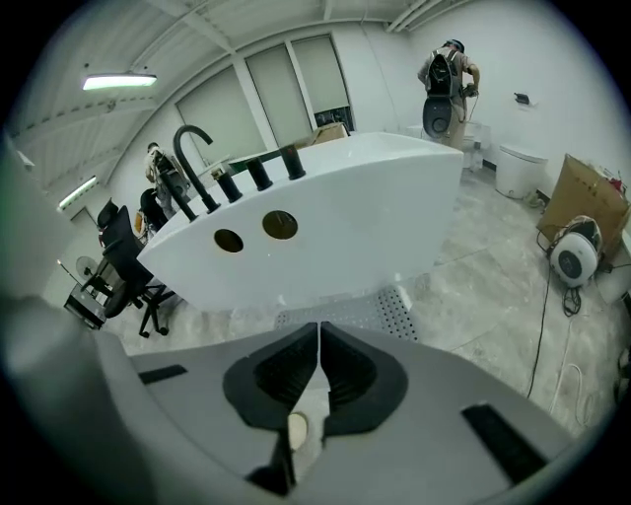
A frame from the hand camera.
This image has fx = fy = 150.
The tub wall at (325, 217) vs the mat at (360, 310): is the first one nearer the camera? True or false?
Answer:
True
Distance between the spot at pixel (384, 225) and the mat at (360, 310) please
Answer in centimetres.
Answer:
39.5 centimetres
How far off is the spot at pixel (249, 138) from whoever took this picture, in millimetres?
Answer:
2509 millimetres
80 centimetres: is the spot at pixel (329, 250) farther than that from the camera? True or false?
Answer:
False
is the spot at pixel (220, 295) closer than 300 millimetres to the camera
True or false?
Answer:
False
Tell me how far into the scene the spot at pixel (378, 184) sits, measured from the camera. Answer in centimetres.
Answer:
35.4 centimetres
